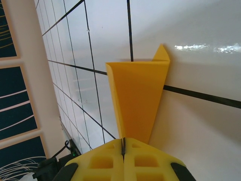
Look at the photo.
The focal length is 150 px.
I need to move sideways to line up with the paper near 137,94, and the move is 1.1 centimeters right.
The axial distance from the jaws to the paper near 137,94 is 3.2 centimeters.
